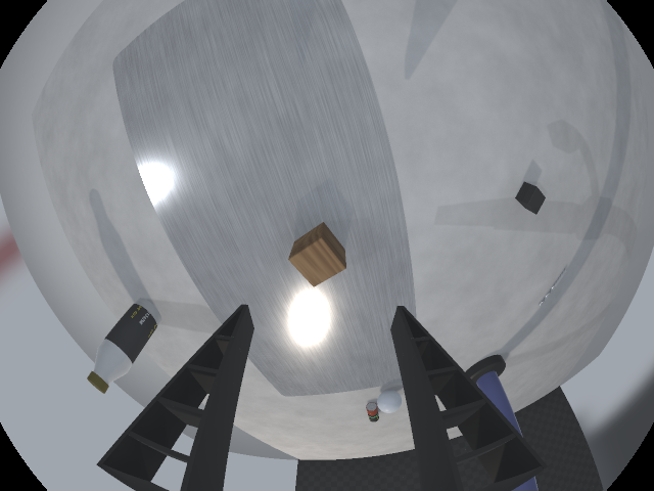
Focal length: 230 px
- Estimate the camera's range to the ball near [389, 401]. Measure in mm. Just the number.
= 309
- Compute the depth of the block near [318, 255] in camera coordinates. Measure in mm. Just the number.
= 181
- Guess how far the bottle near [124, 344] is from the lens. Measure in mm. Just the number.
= 197
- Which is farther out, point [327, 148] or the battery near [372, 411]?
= battery near [372, 411]
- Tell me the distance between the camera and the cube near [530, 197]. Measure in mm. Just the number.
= 161
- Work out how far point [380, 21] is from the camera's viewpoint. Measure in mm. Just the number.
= 121
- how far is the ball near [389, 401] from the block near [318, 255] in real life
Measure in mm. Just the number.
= 298
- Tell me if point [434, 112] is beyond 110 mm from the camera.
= yep
